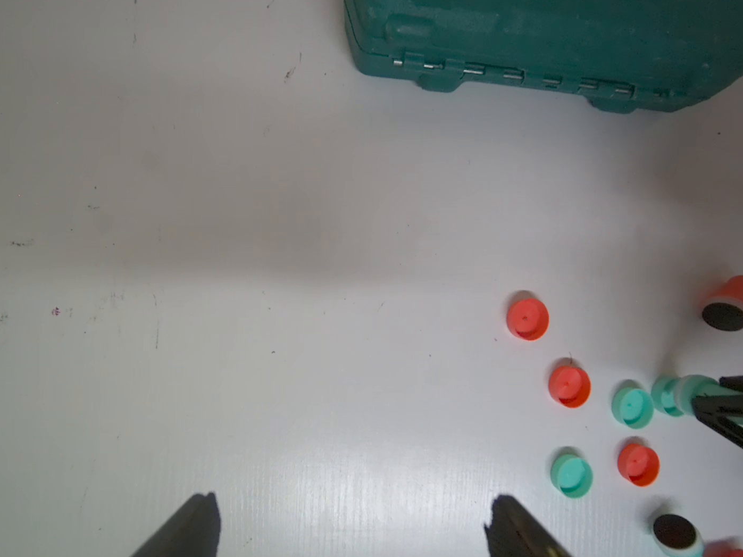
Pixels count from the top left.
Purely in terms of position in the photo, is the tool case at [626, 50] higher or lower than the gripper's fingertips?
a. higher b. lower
a
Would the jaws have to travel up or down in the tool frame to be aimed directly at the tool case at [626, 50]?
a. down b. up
b
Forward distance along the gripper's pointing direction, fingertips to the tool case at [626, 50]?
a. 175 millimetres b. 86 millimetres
a
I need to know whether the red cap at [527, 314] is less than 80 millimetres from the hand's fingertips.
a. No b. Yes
a
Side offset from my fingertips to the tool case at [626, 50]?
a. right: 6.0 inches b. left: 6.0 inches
a
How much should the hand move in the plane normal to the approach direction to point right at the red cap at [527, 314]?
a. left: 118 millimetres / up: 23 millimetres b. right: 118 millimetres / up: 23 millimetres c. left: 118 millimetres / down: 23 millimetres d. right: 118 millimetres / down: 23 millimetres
d
